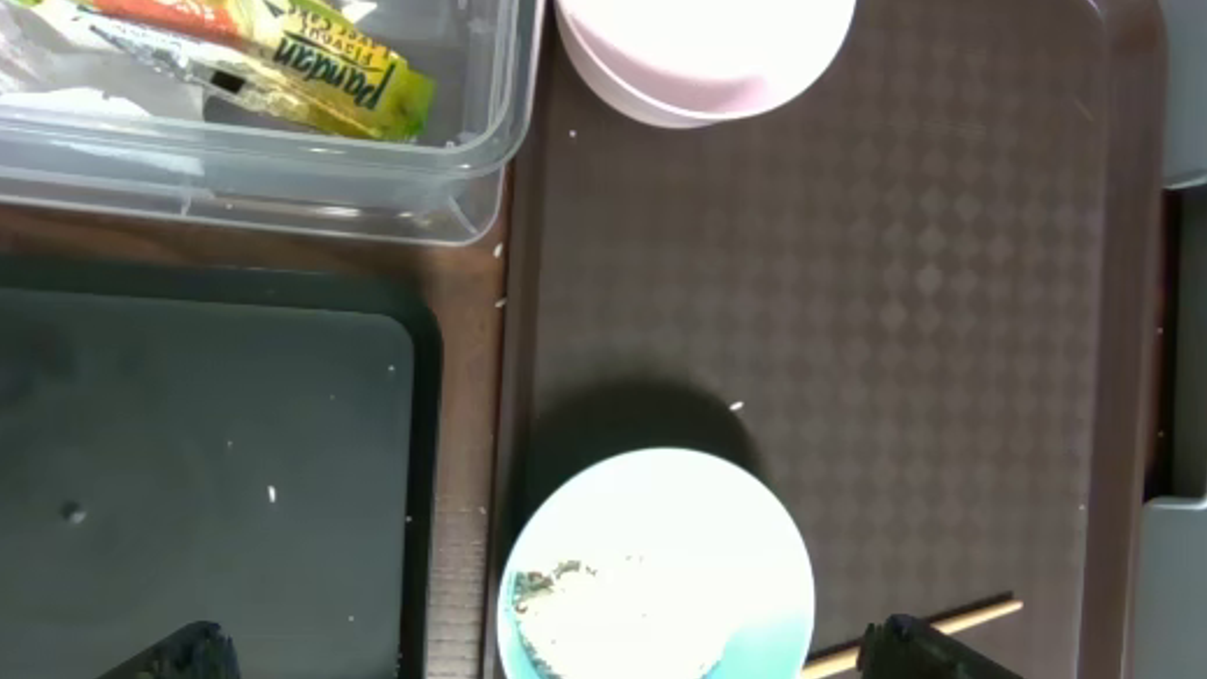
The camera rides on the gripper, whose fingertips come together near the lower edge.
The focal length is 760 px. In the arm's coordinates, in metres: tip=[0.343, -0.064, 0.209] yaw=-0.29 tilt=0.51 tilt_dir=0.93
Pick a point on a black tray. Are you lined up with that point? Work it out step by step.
Black tray: pixel (87, 398)
Going straight down, the gripper lands at: (442, 482)
Error right in the picture ≈ -0.135 m
Error up in the picture ≈ 0.032 m
Picture right, in the arm's axes = (cos(yaw), sin(yaw)) = (cos(-0.29), sin(-0.29)) = (0.958, -0.286)
Picture up, in the arm's axes = (-sin(yaw), cos(yaw)) = (0.286, 0.958)
Move = error right × picture right + error up × picture up = -0.135 × (0.958, -0.286) + 0.032 × (0.286, 0.958) = (-0.120, 0.069) m
New position = tip + move = (0.343, -0.064) + (-0.120, 0.069) = (0.223, 0.005) m
Distance to move = √((-0.120)² + 0.069²) = 0.138 m
Lined up (within 0.02 m)? 0.138 ≥ 0.02, so no
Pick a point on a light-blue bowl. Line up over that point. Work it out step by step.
Light-blue bowl: pixel (675, 494)
Going straight down, the gripper lands at: (442, 482)
Error right in the picture ≈ 0.093 m
Error up in the picture ≈ -0.004 m
Picture right, in the arm's axes = (cos(yaw), sin(yaw)) = (cos(-0.29), sin(-0.29)) = (0.958, -0.286)
Picture up, in the arm's axes = (-sin(yaw), cos(yaw)) = (0.286, 0.958)
Move = error right × picture right + error up × picture up = 0.093 × (0.958, -0.286) + (-0.004) × (0.286, 0.958) = (0.088, -0.030) m
New position = tip + move = (0.343, -0.064) + (0.088, -0.030) = (0.431, -0.094) m
Distance to move = √(0.088² + (-0.030)²) = 0.093 m
Lined up already (within 0.02 m)? 0.093 ≥ 0.02, so no
